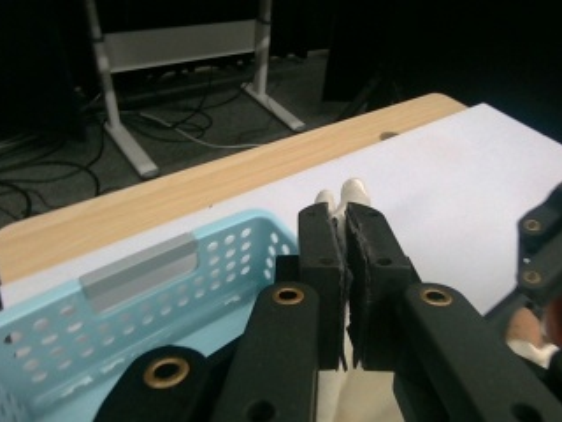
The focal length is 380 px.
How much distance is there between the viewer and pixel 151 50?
1634 mm

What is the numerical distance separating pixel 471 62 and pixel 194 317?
1344mm

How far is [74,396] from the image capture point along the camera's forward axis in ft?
0.915

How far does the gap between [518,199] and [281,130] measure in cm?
142.9

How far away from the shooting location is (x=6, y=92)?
1317 mm

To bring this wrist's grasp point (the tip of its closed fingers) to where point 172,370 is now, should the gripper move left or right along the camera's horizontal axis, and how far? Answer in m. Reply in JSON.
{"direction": "left", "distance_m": 0.033}

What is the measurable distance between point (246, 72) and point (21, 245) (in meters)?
2.054

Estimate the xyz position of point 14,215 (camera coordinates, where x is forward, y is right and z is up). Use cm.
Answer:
(130.6, -87.6, -1.4)

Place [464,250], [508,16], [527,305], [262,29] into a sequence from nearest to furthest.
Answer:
[527,305], [464,250], [508,16], [262,29]

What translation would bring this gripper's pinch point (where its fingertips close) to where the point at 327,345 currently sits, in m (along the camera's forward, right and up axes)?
(-0.034, -0.007, -0.020)

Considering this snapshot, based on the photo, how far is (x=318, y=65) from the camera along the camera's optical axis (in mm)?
2447

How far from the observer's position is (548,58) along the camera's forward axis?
101.1cm

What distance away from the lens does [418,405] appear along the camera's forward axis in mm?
65

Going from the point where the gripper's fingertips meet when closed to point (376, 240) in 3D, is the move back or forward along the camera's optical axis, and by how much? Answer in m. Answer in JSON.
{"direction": "back", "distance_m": 0.028}

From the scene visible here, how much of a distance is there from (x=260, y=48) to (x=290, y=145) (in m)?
1.479

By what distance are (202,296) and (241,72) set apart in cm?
212.3

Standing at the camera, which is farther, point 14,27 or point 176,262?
point 14,27

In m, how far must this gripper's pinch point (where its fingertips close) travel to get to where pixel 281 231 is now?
0.195

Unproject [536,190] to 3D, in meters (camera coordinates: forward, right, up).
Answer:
(0.530, 0.372, 0.030)

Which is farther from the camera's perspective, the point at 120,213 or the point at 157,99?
the point at 157,99

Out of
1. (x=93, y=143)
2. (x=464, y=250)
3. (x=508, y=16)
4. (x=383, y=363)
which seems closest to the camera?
(x=383, y=363)

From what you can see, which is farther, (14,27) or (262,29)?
(262,29)

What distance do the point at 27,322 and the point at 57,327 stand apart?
20 millimetres

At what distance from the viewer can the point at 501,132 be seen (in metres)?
0.642

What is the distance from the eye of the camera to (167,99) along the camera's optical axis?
1.945 metres

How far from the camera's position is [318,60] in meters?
2.508

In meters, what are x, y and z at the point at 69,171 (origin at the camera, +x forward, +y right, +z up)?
(1.486, -0.797, 0.150)
